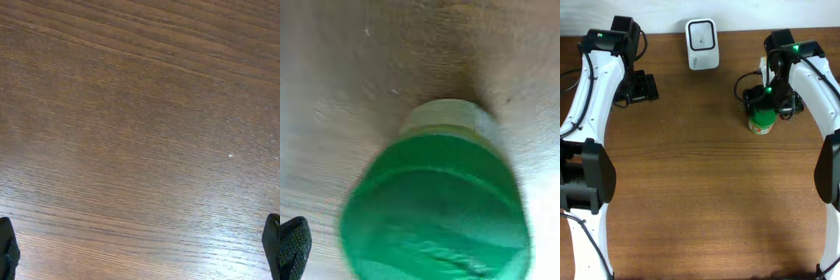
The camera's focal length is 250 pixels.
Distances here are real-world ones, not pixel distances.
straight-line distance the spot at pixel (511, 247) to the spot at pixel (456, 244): 18 millimeters
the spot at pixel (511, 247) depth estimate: 80 millimeters
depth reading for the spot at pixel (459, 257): 81 millimeters
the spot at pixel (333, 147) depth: 174 millimeters
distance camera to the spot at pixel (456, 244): 80 millimeters
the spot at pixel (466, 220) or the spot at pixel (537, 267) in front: The spot at pixel (466, 220)
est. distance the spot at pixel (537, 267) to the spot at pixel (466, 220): 142 millimeters
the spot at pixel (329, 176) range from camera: 184 millimeters
